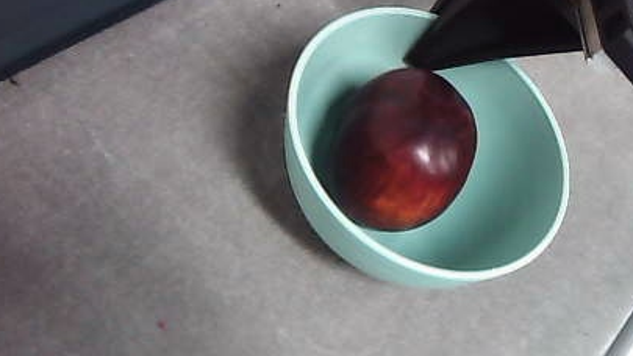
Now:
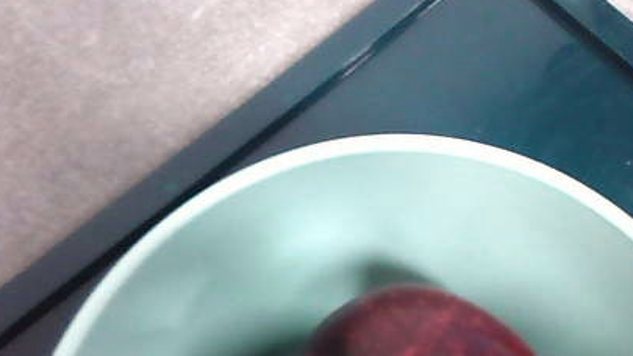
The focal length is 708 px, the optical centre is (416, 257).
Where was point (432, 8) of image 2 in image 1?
out of view
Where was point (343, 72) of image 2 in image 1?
out of view
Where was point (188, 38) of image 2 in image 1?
out of view
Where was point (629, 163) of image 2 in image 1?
out of view
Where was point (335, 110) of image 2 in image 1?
out of view
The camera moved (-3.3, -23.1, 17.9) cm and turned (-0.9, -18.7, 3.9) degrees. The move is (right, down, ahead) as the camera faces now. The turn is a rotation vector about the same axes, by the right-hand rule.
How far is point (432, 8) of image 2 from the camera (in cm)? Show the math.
In image 1: out of view, so can't triangulate
Estimated depth ≈ 21.4 cm
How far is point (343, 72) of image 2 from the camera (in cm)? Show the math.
In image 1: out of view, so can't triangulate
Estimated depth ≈ 20.2 cm
